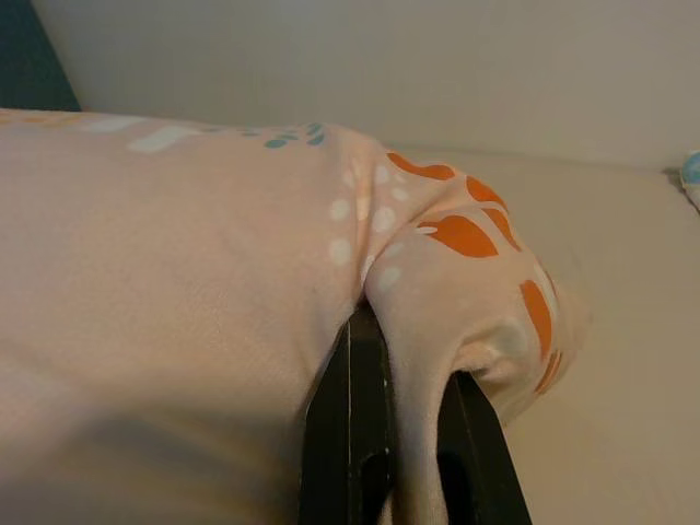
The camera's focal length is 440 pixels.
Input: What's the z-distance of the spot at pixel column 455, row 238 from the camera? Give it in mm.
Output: 110 mm
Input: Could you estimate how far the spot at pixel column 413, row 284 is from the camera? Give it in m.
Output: 0.093 m
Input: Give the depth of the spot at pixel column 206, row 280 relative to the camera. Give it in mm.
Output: 93 mm
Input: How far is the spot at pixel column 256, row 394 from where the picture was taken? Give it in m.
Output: 0.085 m
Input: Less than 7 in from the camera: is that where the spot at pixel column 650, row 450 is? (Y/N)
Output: N
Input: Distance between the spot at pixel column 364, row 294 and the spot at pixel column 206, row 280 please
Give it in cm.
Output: 3.5 cm
